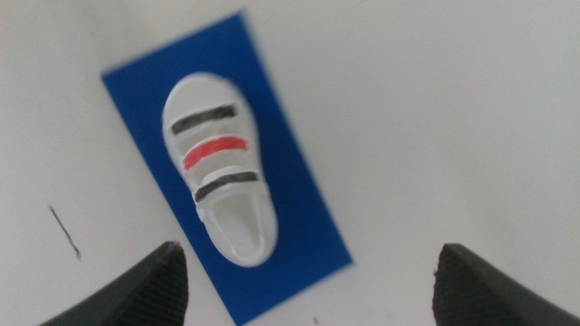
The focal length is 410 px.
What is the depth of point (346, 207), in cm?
28.6
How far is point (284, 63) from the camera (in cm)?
26.6
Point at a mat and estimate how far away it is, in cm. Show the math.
Position in the image: (290, 204)
Edges: (170, 44), (288, 297)
Apparent size = sqrt((288 - 170)**2 + (297 - 44)**2) = 279 px
Real size ~ 18.4 cm
Depth = focal length * real size / apparent size = 410 * 18.4 / 279 = 27.0 cm
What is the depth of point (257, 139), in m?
0.269
